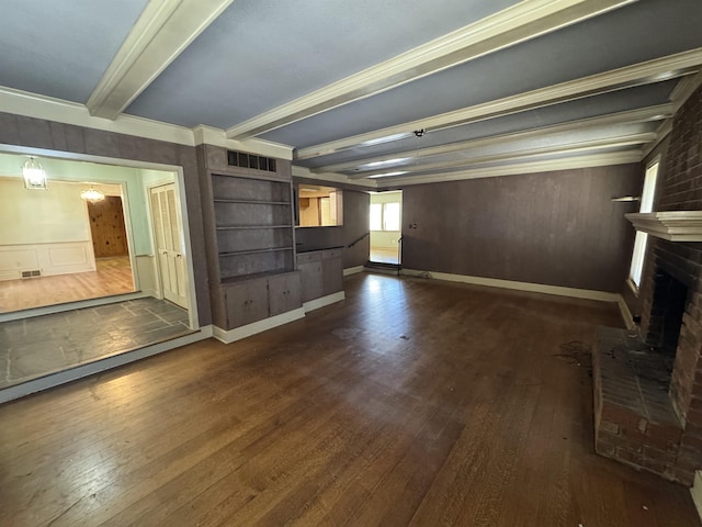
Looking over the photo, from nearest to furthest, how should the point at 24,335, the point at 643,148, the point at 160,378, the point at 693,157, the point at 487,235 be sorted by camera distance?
1. the point at 693,157
2. the point at 160,378
3. the point at 24,335
4. the point at 643,148
5. the point at 487,235

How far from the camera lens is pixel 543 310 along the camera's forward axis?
4.62 m

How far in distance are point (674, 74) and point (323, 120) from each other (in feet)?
9.60

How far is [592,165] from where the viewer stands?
4.95 meters

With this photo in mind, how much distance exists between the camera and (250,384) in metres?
2.65

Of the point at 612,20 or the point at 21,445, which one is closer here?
the point at 612,20

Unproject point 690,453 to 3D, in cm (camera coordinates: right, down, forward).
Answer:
(197, 110, 158)

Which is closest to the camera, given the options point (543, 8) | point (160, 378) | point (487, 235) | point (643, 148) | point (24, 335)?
point (543, 8)

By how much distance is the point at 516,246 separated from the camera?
591 centimetres

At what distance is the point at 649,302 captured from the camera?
2.71 metres

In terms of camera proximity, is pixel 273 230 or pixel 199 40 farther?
pixel 273 230

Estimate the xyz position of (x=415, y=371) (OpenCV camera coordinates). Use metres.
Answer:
(0.66, 1.12, 2.84)

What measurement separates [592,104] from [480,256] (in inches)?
157

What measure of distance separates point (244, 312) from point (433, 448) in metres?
2.81

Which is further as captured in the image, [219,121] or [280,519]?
[219,121]

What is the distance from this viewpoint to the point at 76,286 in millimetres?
5852

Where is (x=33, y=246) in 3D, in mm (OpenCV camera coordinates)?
(-7615, -408, 6562)

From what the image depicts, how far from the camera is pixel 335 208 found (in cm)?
736

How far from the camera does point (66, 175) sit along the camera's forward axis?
4762 millimetres

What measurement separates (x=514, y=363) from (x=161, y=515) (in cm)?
318

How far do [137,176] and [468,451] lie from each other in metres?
6.66

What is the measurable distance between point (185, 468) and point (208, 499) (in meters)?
0.32

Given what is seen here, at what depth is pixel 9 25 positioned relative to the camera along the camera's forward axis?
5.12ft
